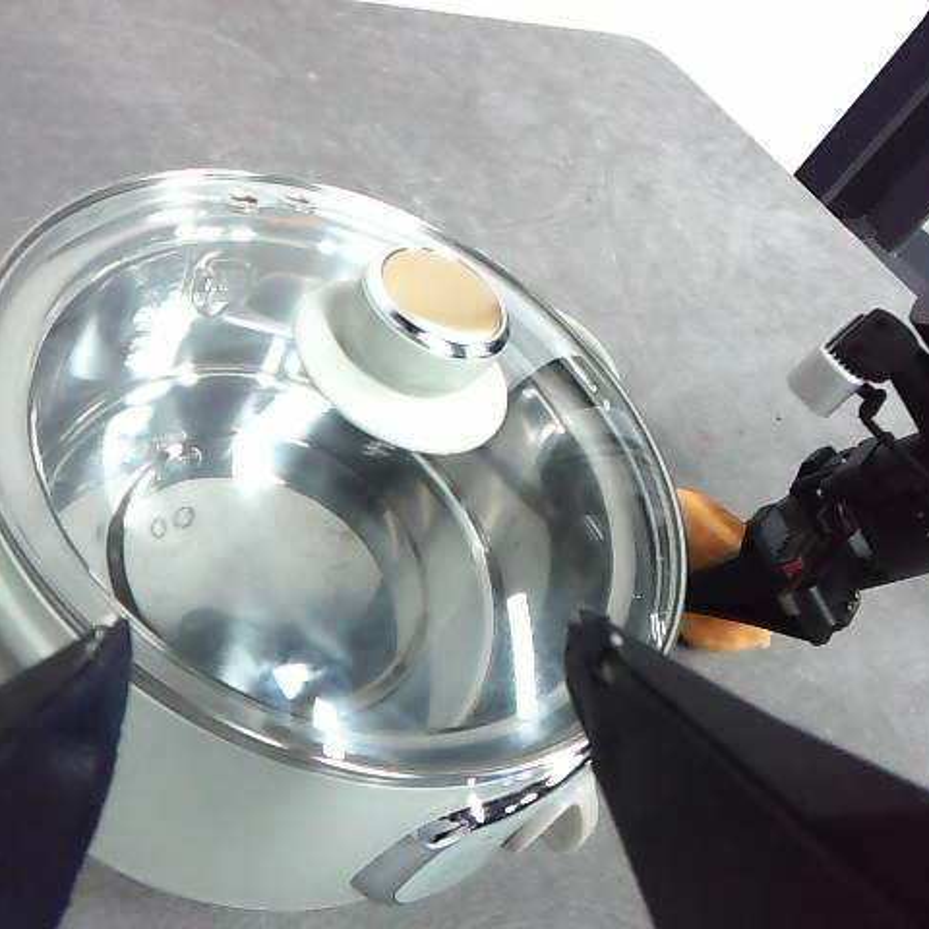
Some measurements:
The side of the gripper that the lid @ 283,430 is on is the left.
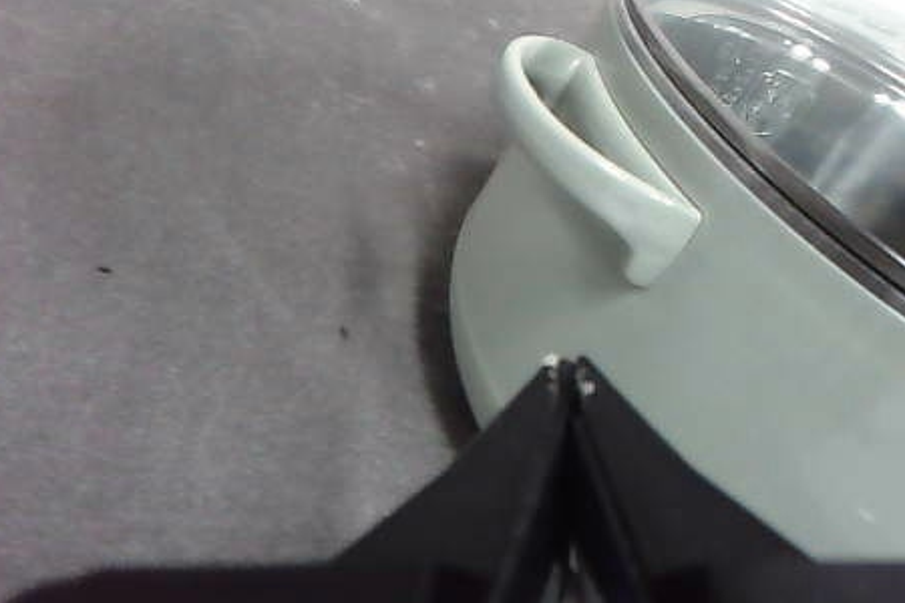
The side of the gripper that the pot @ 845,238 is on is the right.
